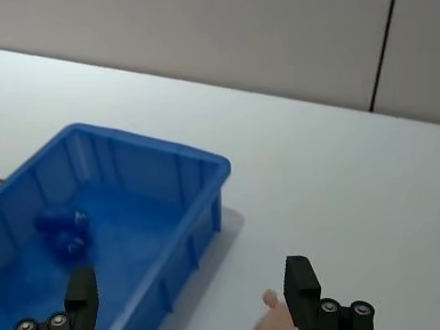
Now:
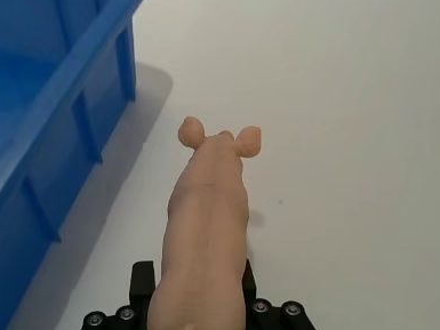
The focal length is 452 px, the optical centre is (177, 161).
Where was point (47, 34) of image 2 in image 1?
[170, 189]
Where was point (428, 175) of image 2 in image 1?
[405, 291]
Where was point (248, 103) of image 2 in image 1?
[291, 236]
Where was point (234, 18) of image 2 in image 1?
[288, 178]
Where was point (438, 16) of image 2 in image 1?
[433, 180]
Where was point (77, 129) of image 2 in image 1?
[187, 249]
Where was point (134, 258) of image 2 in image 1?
[214, 326]
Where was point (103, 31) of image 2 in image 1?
[205, 199]
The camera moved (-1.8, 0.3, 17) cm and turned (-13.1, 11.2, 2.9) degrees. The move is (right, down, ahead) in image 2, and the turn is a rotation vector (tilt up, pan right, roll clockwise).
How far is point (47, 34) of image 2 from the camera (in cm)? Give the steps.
Match in image 1: (170, 189)
Lens distortion: small
Without the rotation = (170, 189) rotated by (13.1, -11.2, -2.9) degrees = (78, 87)
Disparity in y = 87 - 34 = 53 px
Pixels from centre = 87 - 161 = -74 px
Depth = (focal length * move down - pixels from centre * move ahead) / disparity = (452 * 0.3 - (-74) * 17) / 53 = (135.6 - (-1258)) / 53 = 1393.6 / 53 = 26.3 cm
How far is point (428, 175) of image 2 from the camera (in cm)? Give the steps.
Match in image 1: (405, 291)
Lens distortion: small
Without the rotation = (405, 291) rotated by (13.1, -11.2, -2.9) degrees = (300, 170)
Disparity in x = 300 - 428 = -128 px
Pixels from centre = 300 - 177 = 123 px
Depth = (focal length * move right - pixels from centre * move ahead) / disparity = (452 * (-1.8) - 123 * 17) / (-128) = (-813.6 - 2091) / (-128) = -2904.6 / (-128) = 22.7 cm
